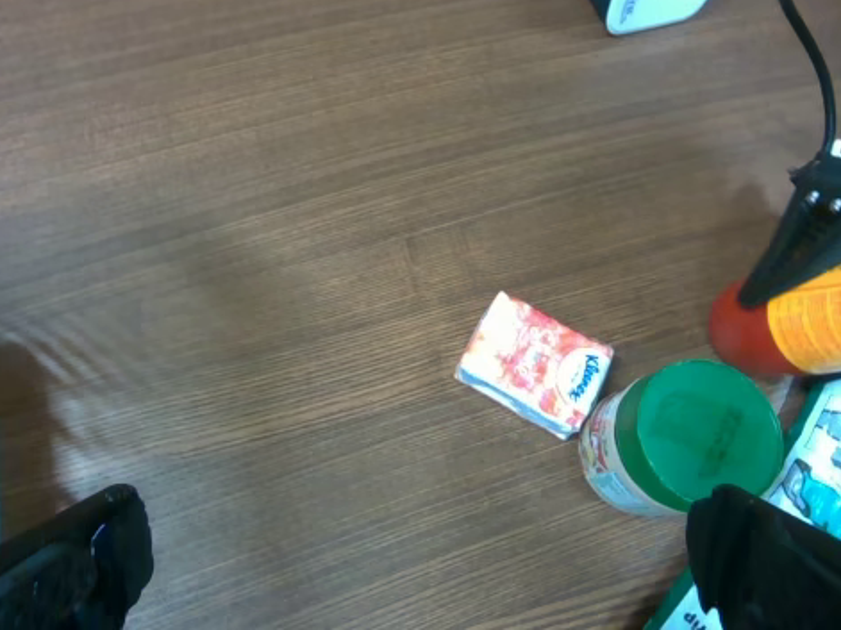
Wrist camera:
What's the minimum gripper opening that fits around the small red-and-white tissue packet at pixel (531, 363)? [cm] Approx. 7.4 cm
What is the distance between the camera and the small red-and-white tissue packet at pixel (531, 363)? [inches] Approx. 12.4 in
